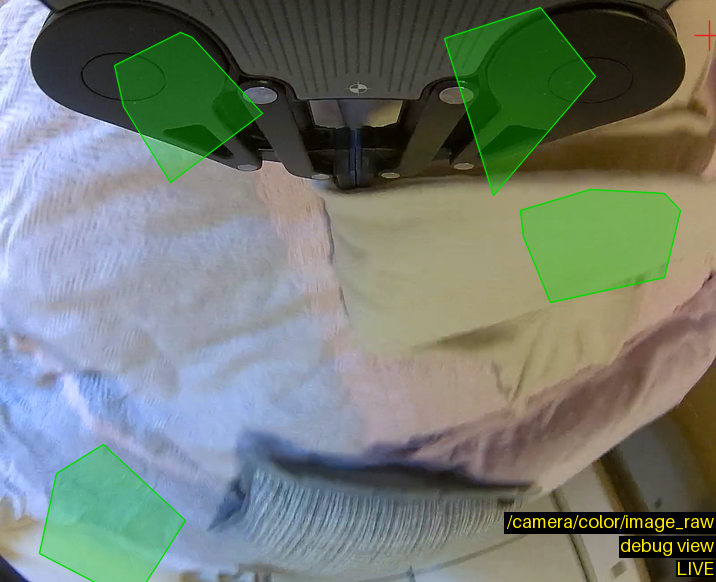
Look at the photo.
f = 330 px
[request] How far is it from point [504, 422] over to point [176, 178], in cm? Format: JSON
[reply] {"estimate_cm": 42.2}
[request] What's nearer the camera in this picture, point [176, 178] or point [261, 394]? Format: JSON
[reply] {"estimate": "point [176, 178]"}
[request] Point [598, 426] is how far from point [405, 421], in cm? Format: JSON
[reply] {"estimate_cm": 28.6}
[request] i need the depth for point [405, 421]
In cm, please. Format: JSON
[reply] {"estimate_cm": 32.4}
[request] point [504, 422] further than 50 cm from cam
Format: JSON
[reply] {"estimate": false}
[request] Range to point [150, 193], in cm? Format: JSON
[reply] {"estimate_cm": 13.4}
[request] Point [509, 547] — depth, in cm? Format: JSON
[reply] {"estimate_cm": 115.5}
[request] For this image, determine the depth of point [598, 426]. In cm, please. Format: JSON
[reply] {"estimate_cm": 34.5}
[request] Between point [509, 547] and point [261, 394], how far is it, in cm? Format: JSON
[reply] {"estimate_cm": 175.1}
